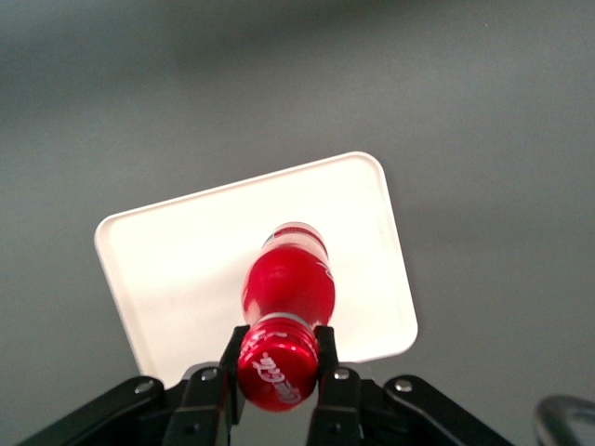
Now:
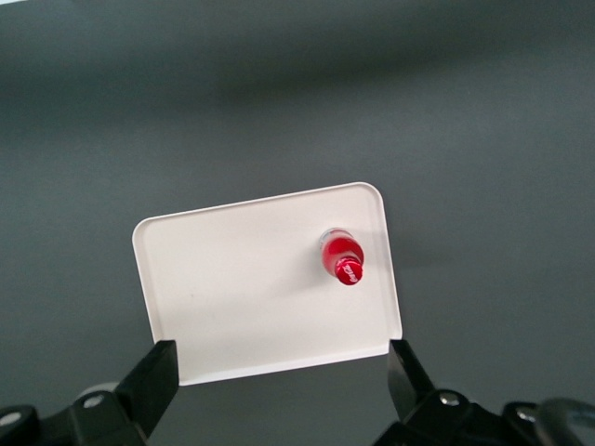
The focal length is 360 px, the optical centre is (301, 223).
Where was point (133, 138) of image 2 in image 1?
[81, 123]
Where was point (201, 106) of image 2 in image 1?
[155, 76]
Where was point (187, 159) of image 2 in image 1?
[146, 142]
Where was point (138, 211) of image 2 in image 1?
[99, 208]
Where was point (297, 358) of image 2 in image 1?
hidden
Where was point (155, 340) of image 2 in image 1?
[137, 351]
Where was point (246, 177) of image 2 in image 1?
[218, 157]
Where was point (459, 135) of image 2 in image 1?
[476, 81]
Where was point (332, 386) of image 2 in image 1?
hidden
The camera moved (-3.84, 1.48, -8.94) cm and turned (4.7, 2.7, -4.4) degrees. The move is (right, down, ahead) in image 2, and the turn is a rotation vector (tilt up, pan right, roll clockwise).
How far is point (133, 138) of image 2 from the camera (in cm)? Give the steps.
Match in image 1: (81, 123)
Lens distortion: small
With the camera's turn undone = (81, 123) rotated by (-4.7, -2.7, 4.4) degrees = (69, 134)
Shift in x = 69 - 133 = -64 px
Pixels from centre = 69 - 301 = -232 px
Depth = (focal length * move right - pixels from centre * move ahead) / shift = (360 * (-3.84) - (-232) * (-8.94)) / (-64) = (-1382.4 - 2074.08) / (-64) = -3456.48 / (-64) = 54.0 cm
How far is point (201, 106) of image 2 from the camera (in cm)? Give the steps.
Match in image 1: (155, 76)
Lens distortion: small
With the camera's turn undone = (155, 76) rotated by (-4.7, -2.7, 4.4) degrees = (150, 96)
Shift in x = 150 - 201 = -51 px
Pixels from centre = 150 - 301 = -151 px
Depth = (focal length * move right - pixels from centre * move ahead) / shift = (360 * (-3.84) - (-151) * (-8.94)) / (-51) = (-1382.4 - 1349.94) / (-51) = -2732.34 / (-51) = 53.6 cm
